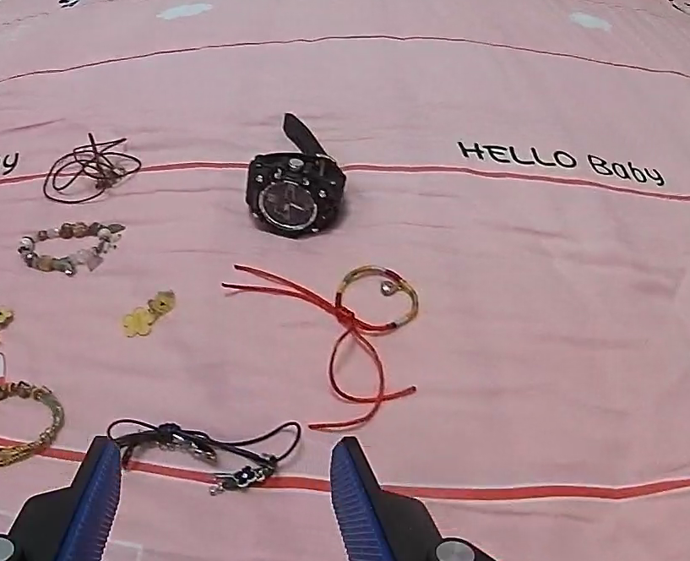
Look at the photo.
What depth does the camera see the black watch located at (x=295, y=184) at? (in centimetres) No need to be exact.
Its depth is about 33 centimetres.
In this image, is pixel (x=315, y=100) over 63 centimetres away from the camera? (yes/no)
No
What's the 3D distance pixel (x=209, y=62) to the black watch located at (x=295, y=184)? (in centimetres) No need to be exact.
It comes to 28 centimetres.
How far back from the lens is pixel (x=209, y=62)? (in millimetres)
The depth is 518 millimetres.
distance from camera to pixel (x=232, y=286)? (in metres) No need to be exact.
Its depth is about 0.31 metres.
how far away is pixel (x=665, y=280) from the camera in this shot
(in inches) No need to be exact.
Its depth is about 13 inches.
